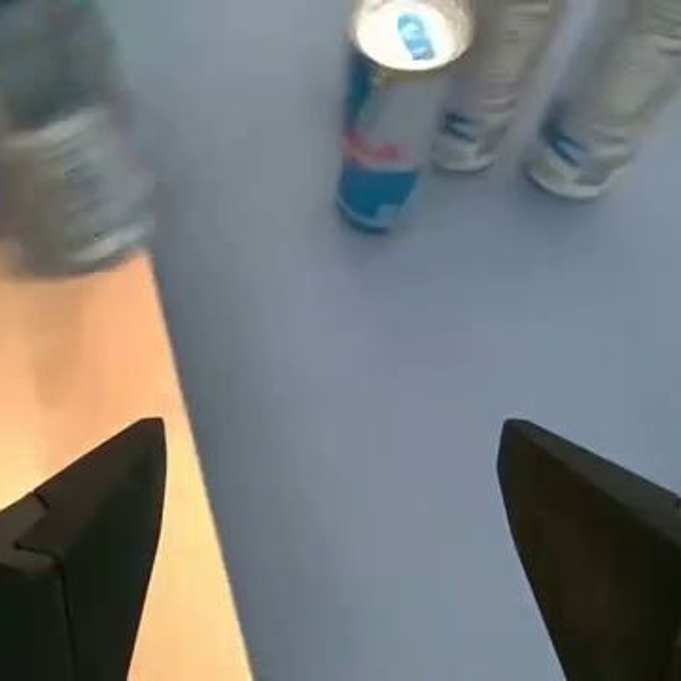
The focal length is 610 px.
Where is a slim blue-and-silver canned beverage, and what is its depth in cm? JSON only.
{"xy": [657, 38], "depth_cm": 27.5}
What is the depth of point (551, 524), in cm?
8.8
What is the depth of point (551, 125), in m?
0.357
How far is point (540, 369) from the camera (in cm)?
34.8
